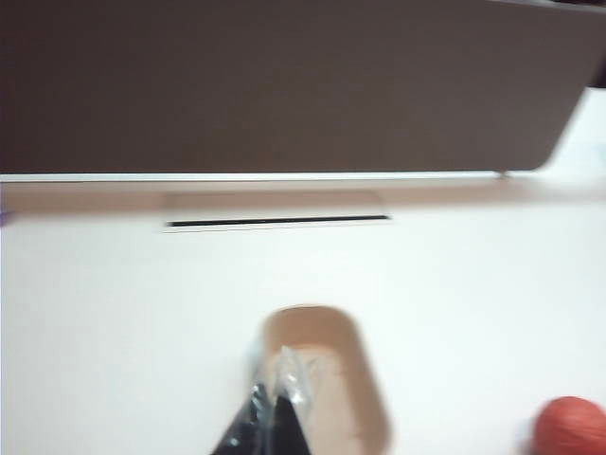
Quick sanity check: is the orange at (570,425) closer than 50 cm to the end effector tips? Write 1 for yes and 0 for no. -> 1
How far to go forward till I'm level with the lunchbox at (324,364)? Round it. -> 0.30 m
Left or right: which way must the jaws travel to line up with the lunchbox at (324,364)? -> Right
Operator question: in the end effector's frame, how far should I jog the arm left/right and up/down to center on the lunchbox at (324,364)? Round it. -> 0.02 m right and 0.30 m down
